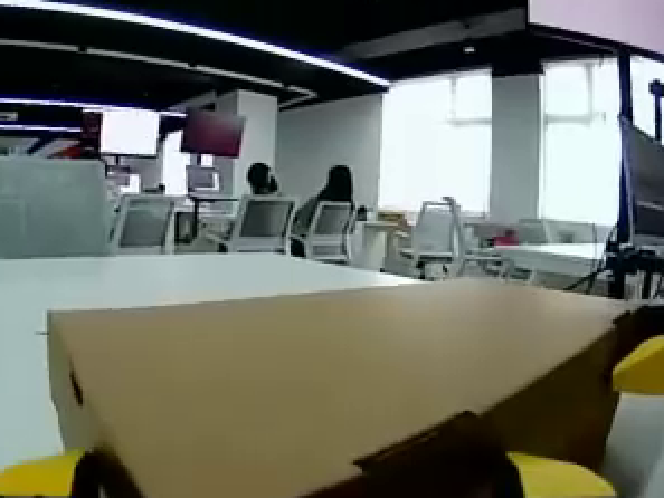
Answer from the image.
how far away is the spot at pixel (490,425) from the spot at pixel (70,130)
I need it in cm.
around 632.6 centimeters
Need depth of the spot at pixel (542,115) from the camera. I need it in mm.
around 4763 millimeters
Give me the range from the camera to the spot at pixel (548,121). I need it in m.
around 4.736 meters
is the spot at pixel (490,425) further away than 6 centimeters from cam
yep
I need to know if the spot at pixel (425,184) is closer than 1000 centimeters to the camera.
yep
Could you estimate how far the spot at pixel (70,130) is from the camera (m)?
around 5.232 meters
